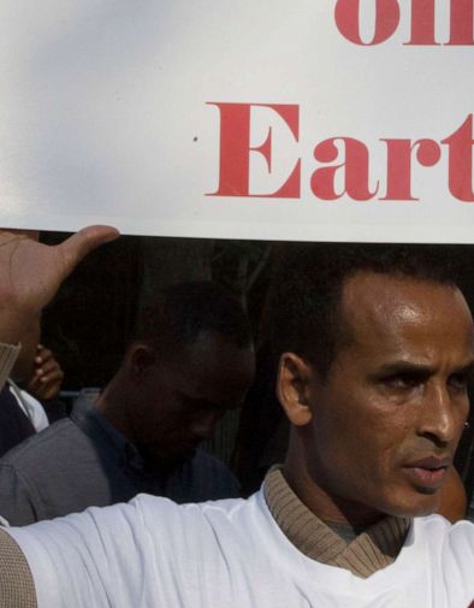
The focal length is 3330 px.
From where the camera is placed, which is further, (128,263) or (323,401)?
(128,263)

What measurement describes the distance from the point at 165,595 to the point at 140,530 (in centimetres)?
12

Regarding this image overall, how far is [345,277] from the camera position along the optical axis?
15.3ft

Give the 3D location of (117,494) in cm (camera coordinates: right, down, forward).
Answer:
(-26, 41, 726)

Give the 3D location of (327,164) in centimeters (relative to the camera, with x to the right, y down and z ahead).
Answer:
(13, -19, 459)

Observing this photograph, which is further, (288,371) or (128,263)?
(128,263)

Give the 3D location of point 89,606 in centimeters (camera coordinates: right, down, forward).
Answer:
(-17, 35, 392)

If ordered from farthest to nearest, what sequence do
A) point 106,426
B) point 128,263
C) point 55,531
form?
1. point 128,263
2. point 106,426
3. point 55,531

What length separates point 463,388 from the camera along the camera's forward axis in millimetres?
4647

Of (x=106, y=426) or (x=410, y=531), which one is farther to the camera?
(x=106, y=426)

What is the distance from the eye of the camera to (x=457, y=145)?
459 cm

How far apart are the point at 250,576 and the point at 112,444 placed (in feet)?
11.5

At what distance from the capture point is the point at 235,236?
181 inches

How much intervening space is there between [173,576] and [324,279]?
803 mm

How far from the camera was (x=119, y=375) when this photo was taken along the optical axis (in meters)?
7.93

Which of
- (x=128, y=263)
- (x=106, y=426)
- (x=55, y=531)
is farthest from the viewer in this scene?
(x=128, y=263)

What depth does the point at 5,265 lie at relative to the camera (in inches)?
162

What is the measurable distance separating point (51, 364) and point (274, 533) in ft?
25.9

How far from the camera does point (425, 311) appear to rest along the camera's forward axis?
455 cm

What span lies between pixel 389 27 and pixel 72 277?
21.8 meters

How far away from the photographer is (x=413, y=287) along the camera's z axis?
4.62 metres

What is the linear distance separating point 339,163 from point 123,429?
320 cm

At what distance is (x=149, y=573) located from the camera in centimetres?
400
